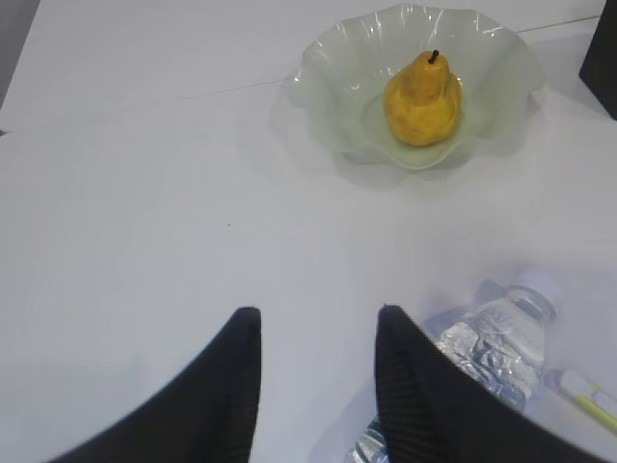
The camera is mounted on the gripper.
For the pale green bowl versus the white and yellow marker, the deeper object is the pale green bowl.
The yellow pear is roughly 6.7cm across.
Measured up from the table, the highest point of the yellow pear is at 8.6cm.
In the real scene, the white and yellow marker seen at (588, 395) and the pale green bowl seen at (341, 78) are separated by 34.3cm, point to point.
